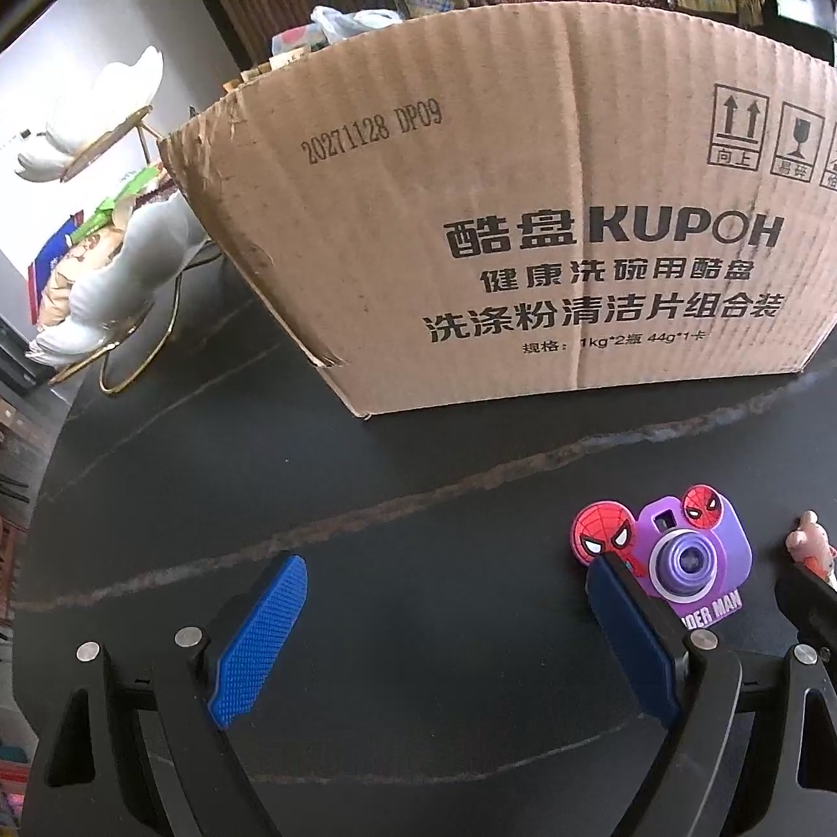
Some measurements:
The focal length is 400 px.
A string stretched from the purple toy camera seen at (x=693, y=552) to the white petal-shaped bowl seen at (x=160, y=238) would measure 35 centimetres.
